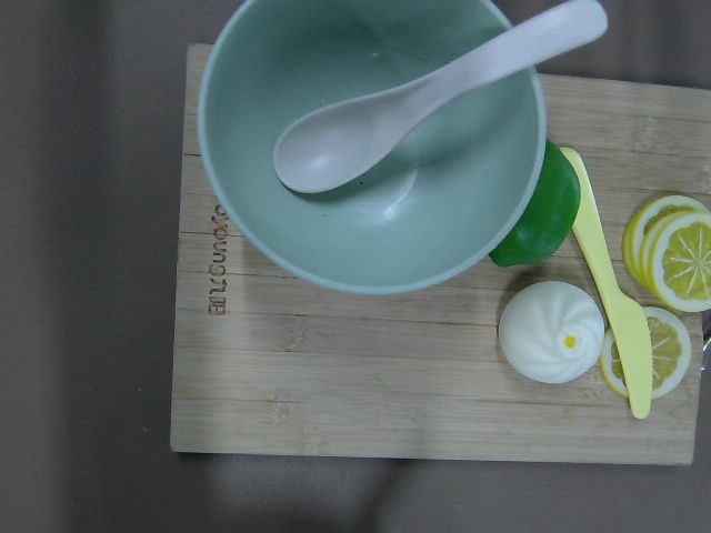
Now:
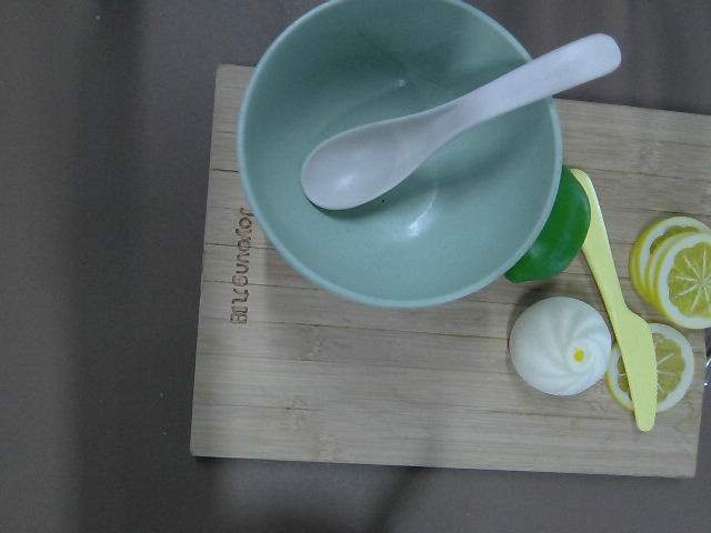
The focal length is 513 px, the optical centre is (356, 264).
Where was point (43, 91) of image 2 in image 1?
[8, 76]
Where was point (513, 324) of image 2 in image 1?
[503, 311]
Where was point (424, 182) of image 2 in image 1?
[404, 162]
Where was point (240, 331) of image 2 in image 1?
[219, 322]
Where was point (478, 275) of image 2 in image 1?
[458, 259]
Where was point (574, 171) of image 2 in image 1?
[564, 150]
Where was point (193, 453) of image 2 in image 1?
[174, 449]
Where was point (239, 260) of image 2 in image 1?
[216, 249]
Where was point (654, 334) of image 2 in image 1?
[649, 318]
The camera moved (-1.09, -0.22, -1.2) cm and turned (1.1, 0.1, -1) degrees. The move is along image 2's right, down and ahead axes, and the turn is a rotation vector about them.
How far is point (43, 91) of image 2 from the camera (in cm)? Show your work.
Match in image 1: (8, 76)
Lens distortion: small
Without the rotation = (8, 76) rotated by (-1.1, -0.1, 1) degrees = (12, 81)
Disparity in x = 12 - 43 = -31 px
Pixels from centre = 12 - 356 = -344 px
Depth = (focal length * move right - pixels from centre * move ahead) / disparity = (513 * (-1.09) - (-344) * (-1.2)) / (-31) = (-559.17 - 412.8) / (-31) = -971.97 / (-31) = 31.4 cm
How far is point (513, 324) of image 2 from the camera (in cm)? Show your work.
Match in image 1: (503, 311)
Lens distortion: small
Without the rotation = (503, 311) rotated by (-1.1, -0.1, 1) degrees = (501, 323)
Disparity in x = 501 - 513 = -12 px
Pixels from centre = 501 - 356 = 145 px
Depth = (focal length * move right - pixels from centre * move ahead) / disparity = (513 * (-1.09) - 145 * (-1.2)) / (-12) = (-559.17 - (-174)) / (-12) = -385.17 / (-12) = 32.1 cm
